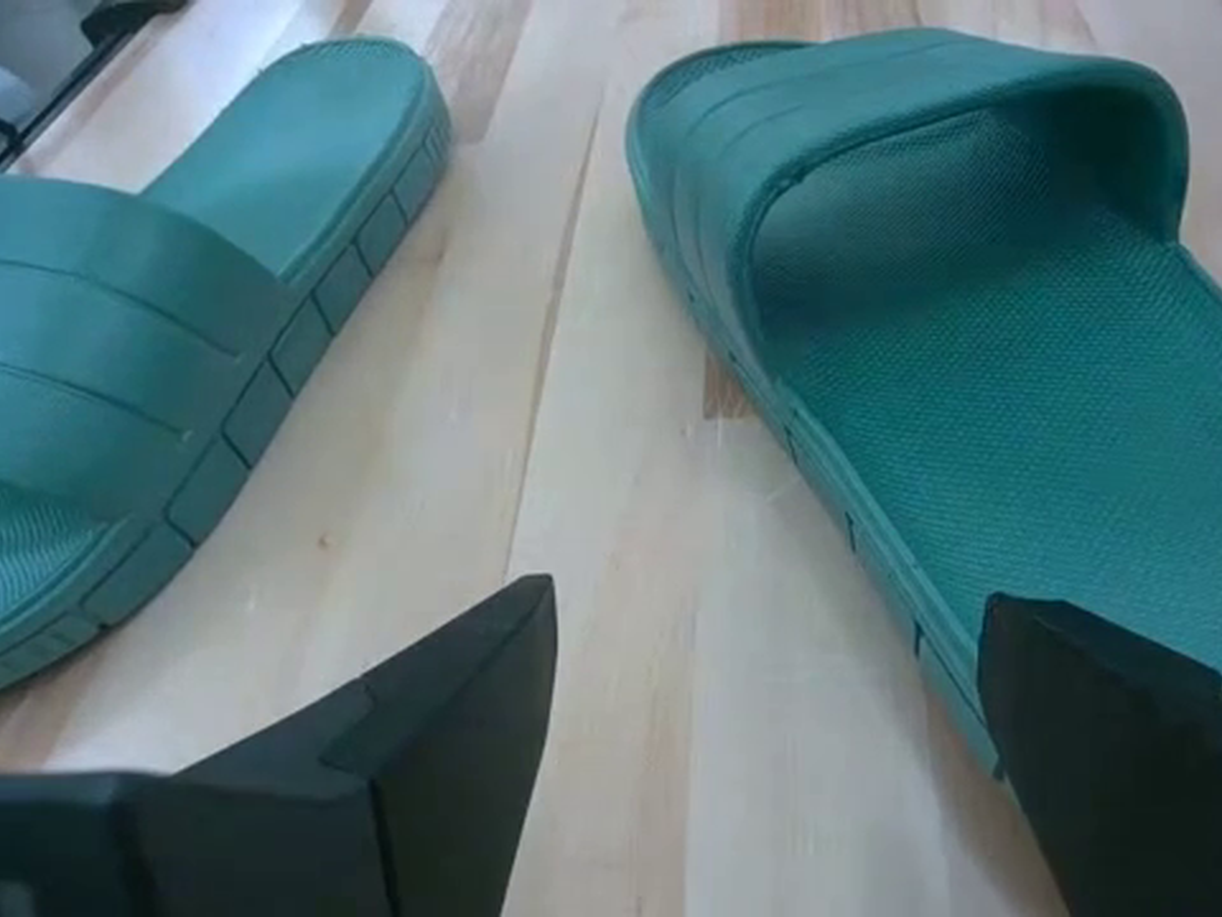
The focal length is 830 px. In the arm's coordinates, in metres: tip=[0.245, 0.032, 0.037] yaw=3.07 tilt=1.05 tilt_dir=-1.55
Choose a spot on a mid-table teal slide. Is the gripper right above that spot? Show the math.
Mid-table teal slide: at (1017, 383)
Where the gripper would land: (789, 753)
Offset right in the image ~ 0.052 m
Offset up in the image ~ 0.064 m
Image right, in the arm's axes = (cos(yaw), sin(yaw)) = (cos(3.07), sin(3.07)) = (-0.997, 0.072)
Image up, in the arm's axes = (-sin(yaw), cos(yaw)) = (-0.072, -0.997)
Move = offset right * image right + offset up * image up = 0.052 * (-0.997, 0.072) + 0.064 * (-0.072, -0.997) = (-0.056, -0.060) m
New position = tip + move = (0.245, 0.032) + (-0.056, -0.060) = (0.189, -0.028) m
Length of the move = sqrt((-0.056)**2 + (-0.060)**2) = 0.082 m
Lined up (within 0.02 m)? 0.082 >= 0.02, so no
